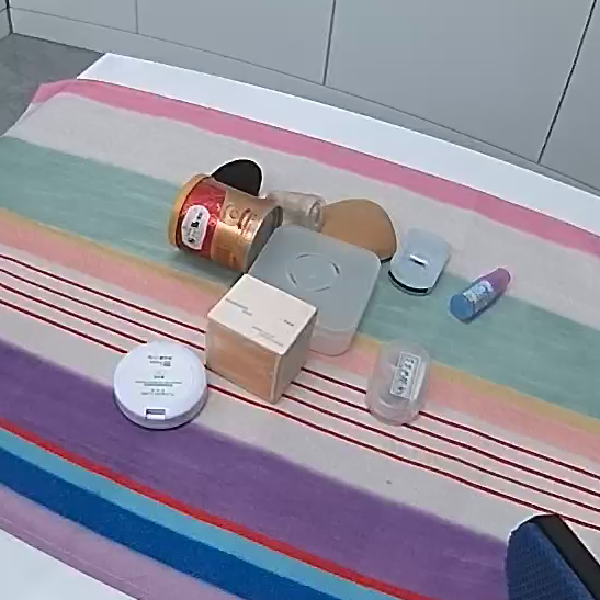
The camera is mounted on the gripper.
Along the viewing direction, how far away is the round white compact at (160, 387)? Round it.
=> 0.40 m.
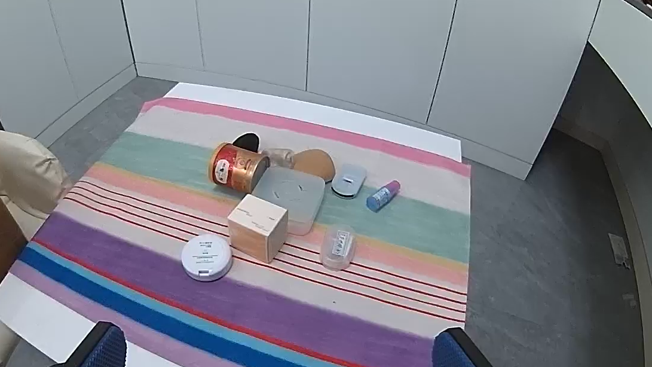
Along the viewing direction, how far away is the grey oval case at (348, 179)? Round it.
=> 0.48 m.
